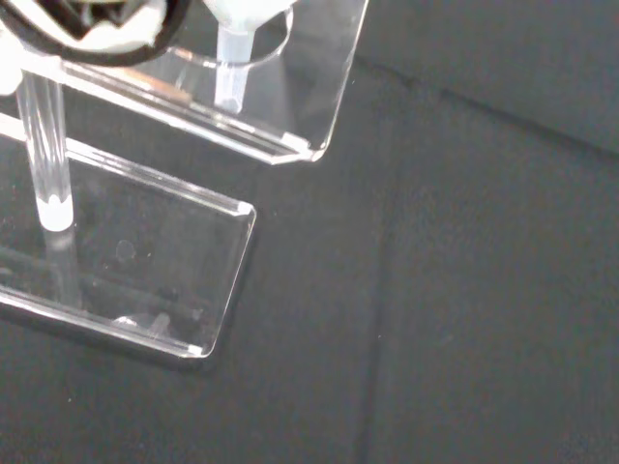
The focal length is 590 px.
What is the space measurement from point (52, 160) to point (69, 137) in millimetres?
93

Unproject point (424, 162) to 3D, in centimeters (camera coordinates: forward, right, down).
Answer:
(42.1, 8.0, -5.0)

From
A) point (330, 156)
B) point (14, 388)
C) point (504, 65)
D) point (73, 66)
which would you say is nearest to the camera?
point (73, 66)

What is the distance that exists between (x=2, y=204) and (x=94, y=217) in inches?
1.78

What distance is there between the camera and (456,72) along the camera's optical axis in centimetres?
47.2

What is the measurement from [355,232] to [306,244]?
36 mm

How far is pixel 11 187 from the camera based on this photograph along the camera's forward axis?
31.8 centimetres

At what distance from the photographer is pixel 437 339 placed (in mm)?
365

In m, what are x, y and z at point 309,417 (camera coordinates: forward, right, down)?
(0.319, -0.001, 0.099)

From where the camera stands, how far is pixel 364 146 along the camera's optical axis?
40.9 cm

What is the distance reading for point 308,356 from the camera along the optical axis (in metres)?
0.333

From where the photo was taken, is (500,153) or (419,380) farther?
(500,153)

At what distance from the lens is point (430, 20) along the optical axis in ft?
1.600

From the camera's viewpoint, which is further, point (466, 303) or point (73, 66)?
point (466, 303)

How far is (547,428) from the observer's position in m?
0.364

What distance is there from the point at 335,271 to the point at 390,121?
0.428 feet

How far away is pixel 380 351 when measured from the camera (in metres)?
0.349

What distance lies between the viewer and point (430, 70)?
46.3cm

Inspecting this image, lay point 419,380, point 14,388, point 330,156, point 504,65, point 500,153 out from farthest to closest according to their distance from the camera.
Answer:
point 504,65 → point 500,153 → point 330,156 → point 419,380 → point 14,388

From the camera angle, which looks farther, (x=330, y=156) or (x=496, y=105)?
(x=496, y=105)

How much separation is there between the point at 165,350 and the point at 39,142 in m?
0.123

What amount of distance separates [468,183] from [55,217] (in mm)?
274

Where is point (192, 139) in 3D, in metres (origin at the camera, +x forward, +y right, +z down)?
(0.367, -0.074, -0.058)
